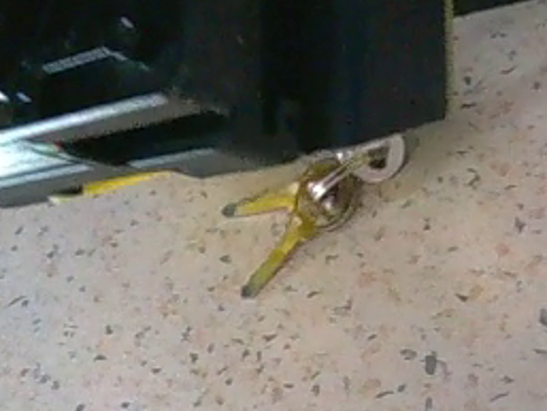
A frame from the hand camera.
Between the point at (x=365, y=118) and the point at (x=184, y=15), the lens is nearest to the point at (x=184, y=15).
Between the point at (x=477, y=160) and the point at (x=5, y=141), the lens is nearest to the point at (x=5, y=141).
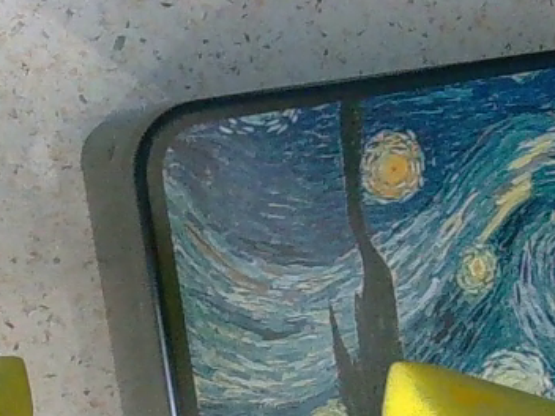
Between the point at (x=171, y=123) and the point at (x=117, y=112), the lens is nearest to the point at (x=171, y=123).
Between the point at (x=527, y=374) and the point at (x=57, y=344), the lens is nearest to the point at (x=527, y=374).
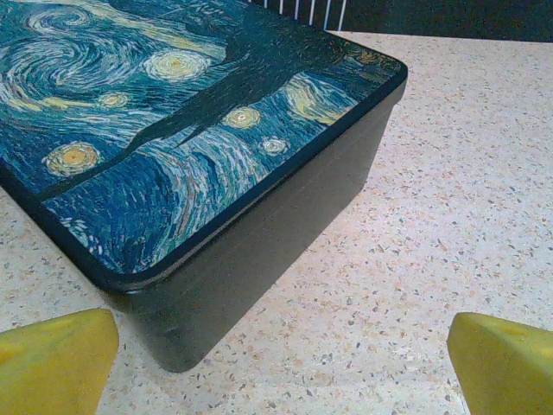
Between the point at (x=458, y=27) and the point at (x=463, y=219), the lens is nearest to the point at (x=463, y=219).
Between the point at (x=347, y=146) and the point at (x=547, y=116), the lens is nearest to the point at (x=347, y=146).
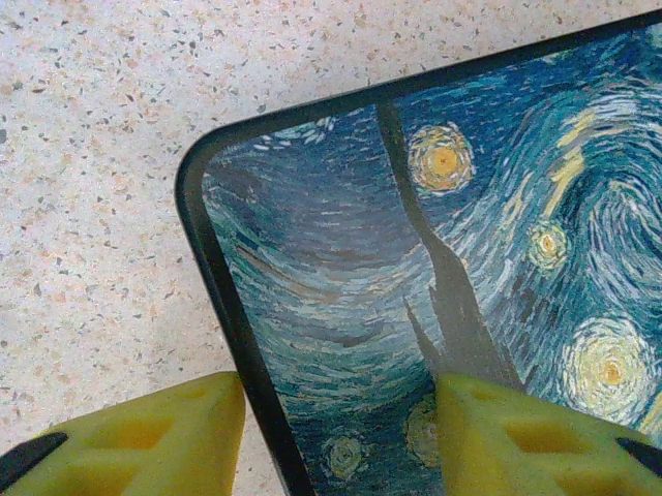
Between the point at (x=404, y=49) and the point at (x=308, y=431), the lens is nearest to the point at (x=308, y=431).
Between the point at (x=626, y=69) and the point at (x=537, y=32), the lens is nearest to the point at (x=626, y=69).
